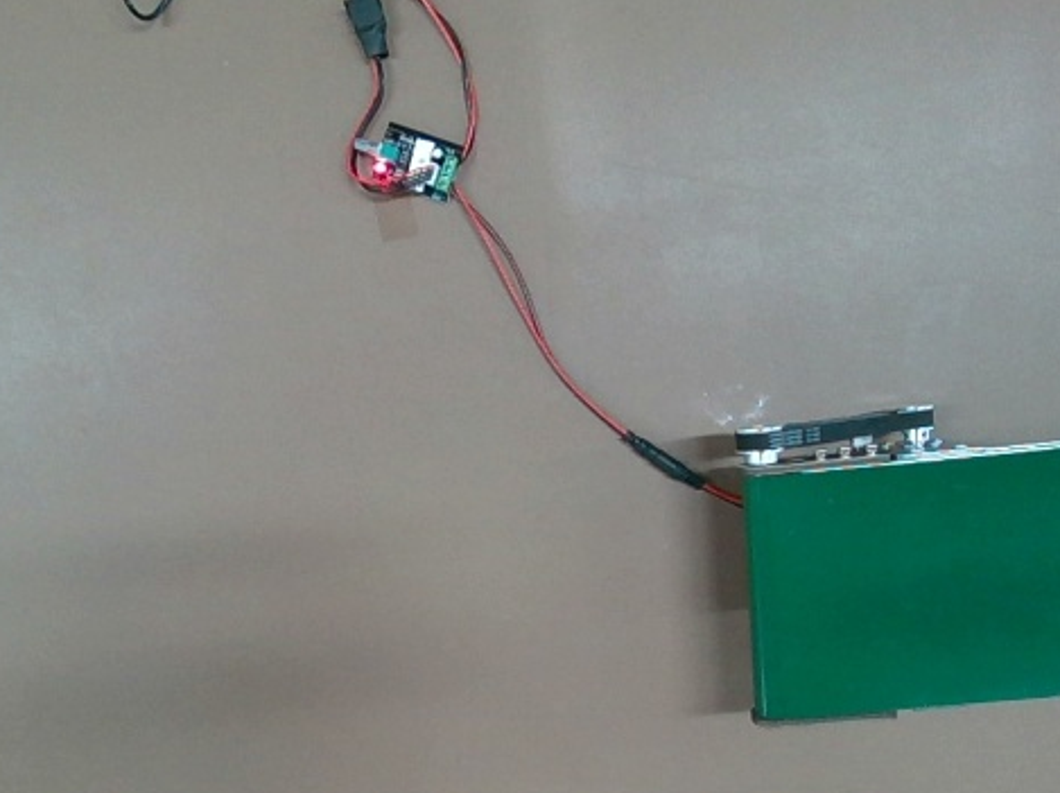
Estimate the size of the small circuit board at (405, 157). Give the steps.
Actual size ≈ 5.1 cm
Edges: (375, 147), (454, 175)
Apparent size = √((454 - 375)² + (175 - 147)²) = 84 px
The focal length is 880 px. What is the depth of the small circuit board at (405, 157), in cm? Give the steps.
Depth = focal length × actual size / apparent size = 880 × 5.1 / 84 = 53.4 cm
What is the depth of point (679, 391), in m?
0.56
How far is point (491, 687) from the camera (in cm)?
60.1
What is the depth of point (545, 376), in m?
0.56
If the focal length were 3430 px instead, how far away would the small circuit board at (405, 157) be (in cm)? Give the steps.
Depth = focal length × actual size / apparent size = 3430 × 5.1 / 84 = 208.2 cm
